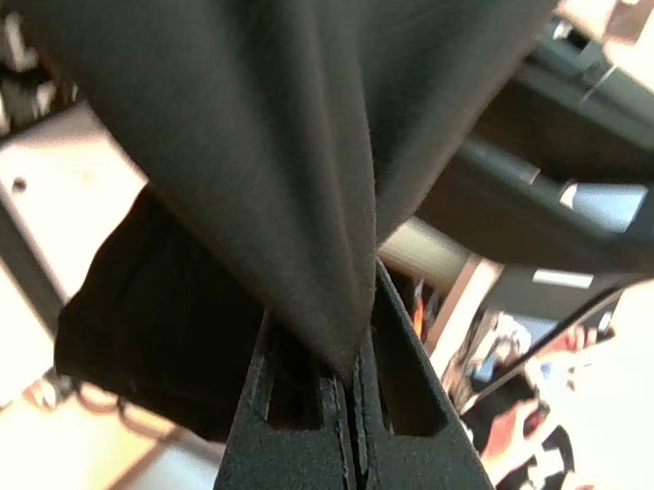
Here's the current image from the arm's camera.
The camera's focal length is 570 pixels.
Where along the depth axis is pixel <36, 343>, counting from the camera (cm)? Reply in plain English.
Pixel <36, 343> appears at a camera distance of 36.8 cm.
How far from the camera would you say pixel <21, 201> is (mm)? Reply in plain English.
The distance from the camera to pixel <21, 201> is 348 mm.
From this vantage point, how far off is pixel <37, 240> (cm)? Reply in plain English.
The z-distance from the camera to pixel <37, 240> is 35.5 cm.
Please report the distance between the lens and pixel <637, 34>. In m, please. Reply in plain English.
The camera sees pixel <637, 34> at a depth of 1.405 m.
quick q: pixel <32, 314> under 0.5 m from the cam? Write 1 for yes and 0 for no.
1
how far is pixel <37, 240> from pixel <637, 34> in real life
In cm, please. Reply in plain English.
Between pixel <637, 34> and pixel <37, 240>, the distance is 147.0 cm.
